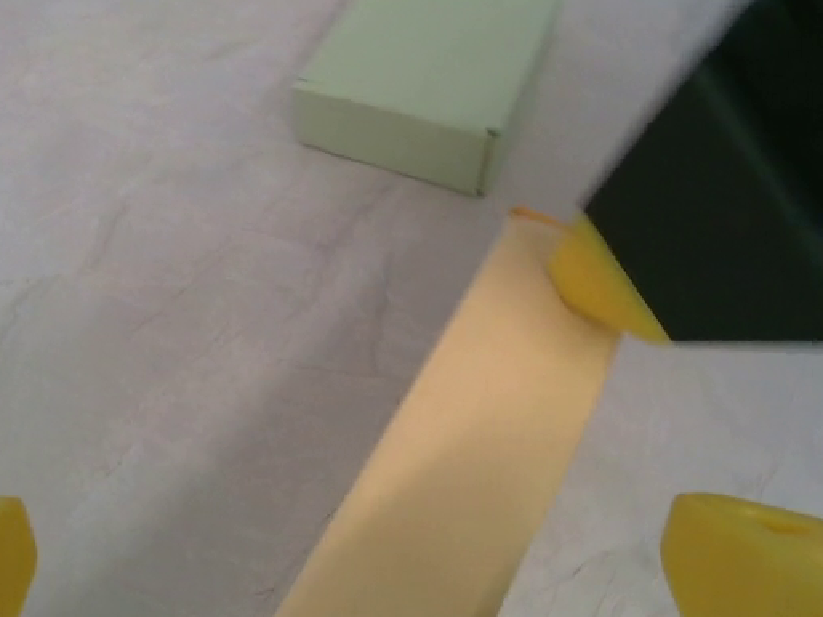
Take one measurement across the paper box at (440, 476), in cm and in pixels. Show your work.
Actual size: about 3.9 cm
Edges: (380, 441), (536, 533)
Size in pixels = sqrt((536 - 380)^2 + (533 - 441)^2) = 181 px
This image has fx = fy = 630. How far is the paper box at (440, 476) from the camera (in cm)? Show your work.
Distance = focal length * actual size / size in pixels = 630 * 3.9 / 181 = 13.6 cm
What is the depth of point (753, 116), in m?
0.107
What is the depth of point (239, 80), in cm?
37.3
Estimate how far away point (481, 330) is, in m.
0.163
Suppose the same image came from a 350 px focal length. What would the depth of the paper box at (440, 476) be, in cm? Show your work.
Distance = focal length * actual size / size in pixels = 350 * 3.9 / 181 = 7.5 cm
